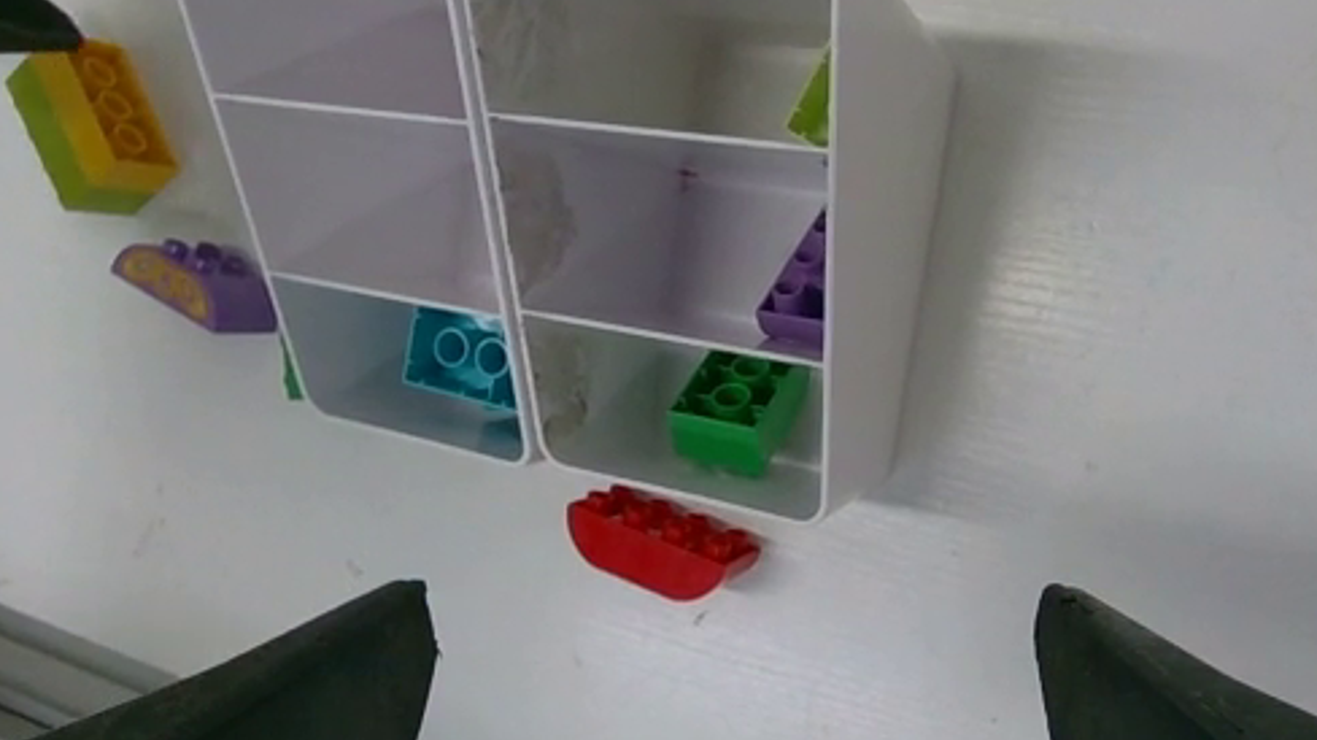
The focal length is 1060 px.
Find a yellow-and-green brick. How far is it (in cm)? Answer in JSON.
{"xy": [85, 109], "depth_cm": 43.6}
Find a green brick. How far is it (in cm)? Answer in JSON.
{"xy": [738, 406], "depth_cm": 33.8}
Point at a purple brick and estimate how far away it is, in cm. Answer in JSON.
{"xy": [792, 311], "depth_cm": 30.8}
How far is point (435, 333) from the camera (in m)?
0.366
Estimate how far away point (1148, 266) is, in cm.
32.1
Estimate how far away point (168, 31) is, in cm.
45.4
